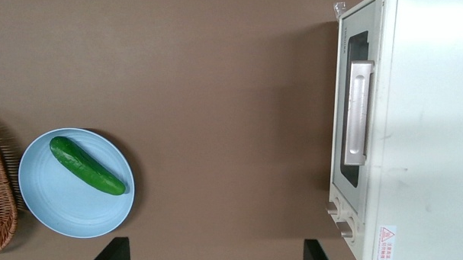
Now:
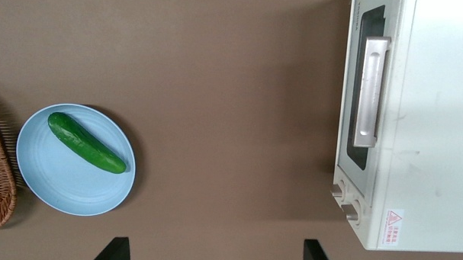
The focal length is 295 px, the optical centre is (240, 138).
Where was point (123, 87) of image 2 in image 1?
[122, 111]
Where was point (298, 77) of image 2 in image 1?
[291, 98]
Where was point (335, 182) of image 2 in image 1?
[330, 200]
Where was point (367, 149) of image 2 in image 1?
[358, 166]
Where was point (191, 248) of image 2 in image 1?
out of view
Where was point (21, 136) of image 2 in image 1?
[24, 159]
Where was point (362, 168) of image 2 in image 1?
[355, 186]
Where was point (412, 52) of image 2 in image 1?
[394, 74]
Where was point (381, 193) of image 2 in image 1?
[372, 210]
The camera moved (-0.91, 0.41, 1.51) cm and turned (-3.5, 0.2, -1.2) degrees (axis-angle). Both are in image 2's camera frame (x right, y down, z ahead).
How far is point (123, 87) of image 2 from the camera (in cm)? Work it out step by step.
Same point in image 1: (122, 111)
Lens distortion: small
Corrected for the turn = (122, 111) rotated by (3.5, -0.2, 1.2) degrees = (121, 90)
Disparity in y = 90 − 87 = 3 px, too small to triangulate
Depth ≈ 54.4 cm
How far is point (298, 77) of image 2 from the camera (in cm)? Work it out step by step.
Same point in image 1: (291, 98)
Lens distortion: small
Corrected for the turn = (291, 98) rotated by (3.5, -0.2, 1.2) degrees = (291, 81)
Disparity in x = 291 − 298 = -7 px, too small to triangulate
Depth ≈ 53.8 cm
